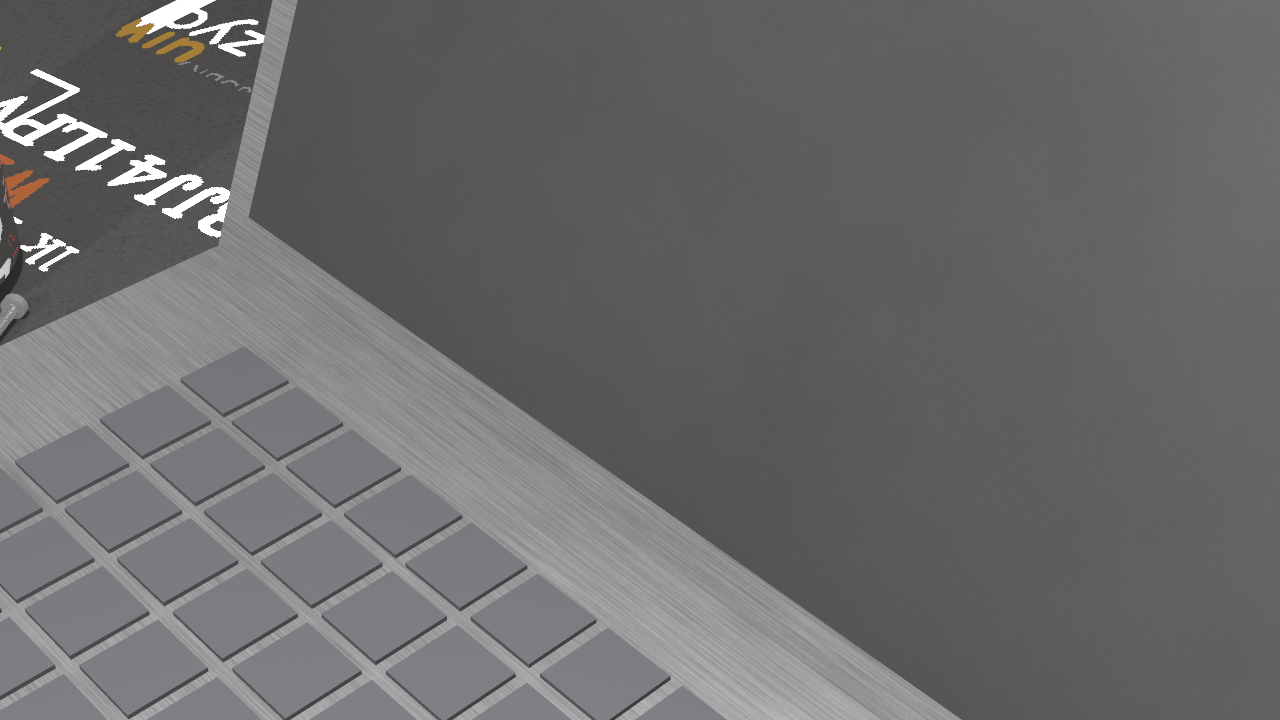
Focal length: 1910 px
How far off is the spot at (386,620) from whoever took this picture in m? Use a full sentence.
The photo places the spot at (386,620) at a depth of 0.341 m.
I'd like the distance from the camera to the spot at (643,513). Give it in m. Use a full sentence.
In camera coordinates, the spot at (643,513) has a depth of 0.357 m.
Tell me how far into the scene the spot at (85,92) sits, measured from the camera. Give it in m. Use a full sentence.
The range from the camera to the spot at (85,92) is 0.516 m.
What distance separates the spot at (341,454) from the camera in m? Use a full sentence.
The photo places the spot at (341,454) at a depth of 0.377 m.
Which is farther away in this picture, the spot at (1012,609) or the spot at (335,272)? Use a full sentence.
Of the spot at (1012,609) and the spot at (335,272), the one sitting further away is the spot at (335,272).
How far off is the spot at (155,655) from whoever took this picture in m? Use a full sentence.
The camera sees the spot at (155,655) at a depth of 0.334 m.
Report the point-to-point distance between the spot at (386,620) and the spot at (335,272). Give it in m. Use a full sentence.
The estimated distance from the spot at (335,272) to the spot at (386,620) is 0.098 m.
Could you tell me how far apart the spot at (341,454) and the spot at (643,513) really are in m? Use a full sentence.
Measured point to point, the spot at (341,454) and the spot at (643,513) are 0.064 m apart.
